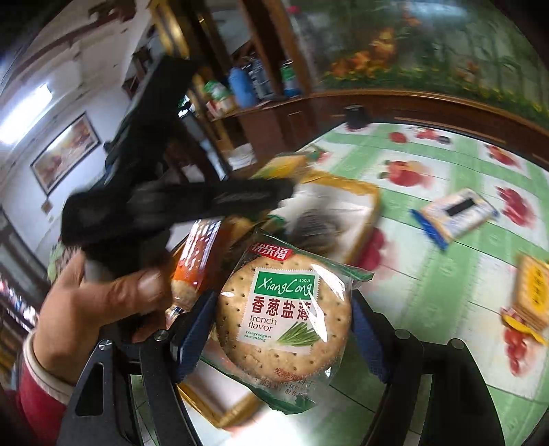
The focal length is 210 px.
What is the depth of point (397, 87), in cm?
78.7
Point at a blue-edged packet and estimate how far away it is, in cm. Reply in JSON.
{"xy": [452, 215], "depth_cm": 17.7}
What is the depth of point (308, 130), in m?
1.329
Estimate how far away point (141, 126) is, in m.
0.075
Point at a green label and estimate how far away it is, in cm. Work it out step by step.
Pixel: (269, 284)
Edge pixels: (255, 283), (314, 287)
Size in pixels = √((314 - 255)² + (287 - 283)²) = 59 px
True size ≈ 3.1 cm
Depth = focal length × true size / size in pixels = 210 × 3.1 / 59 = 11.0 cm
